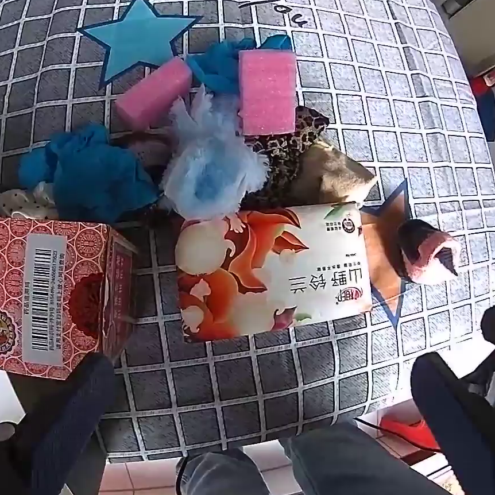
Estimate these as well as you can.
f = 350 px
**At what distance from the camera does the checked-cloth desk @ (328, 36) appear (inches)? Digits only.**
14.0

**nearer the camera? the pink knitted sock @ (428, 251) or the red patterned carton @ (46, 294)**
red patterned carton

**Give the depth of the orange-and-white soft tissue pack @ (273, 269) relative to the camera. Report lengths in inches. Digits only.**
10.0

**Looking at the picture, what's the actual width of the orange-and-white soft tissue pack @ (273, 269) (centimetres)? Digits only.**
8.7

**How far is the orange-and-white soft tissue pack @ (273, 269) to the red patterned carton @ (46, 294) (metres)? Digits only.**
0.157

